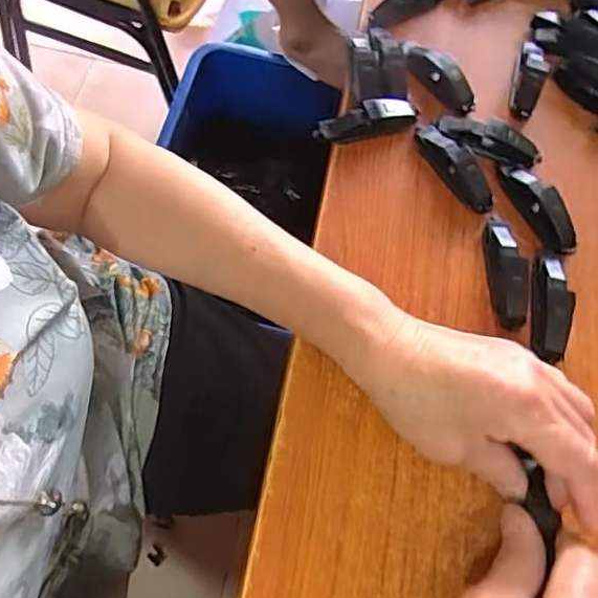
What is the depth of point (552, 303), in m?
0.378
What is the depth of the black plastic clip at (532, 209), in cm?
42.1
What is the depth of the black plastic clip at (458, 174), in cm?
42.8
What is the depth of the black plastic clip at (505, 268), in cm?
39.3
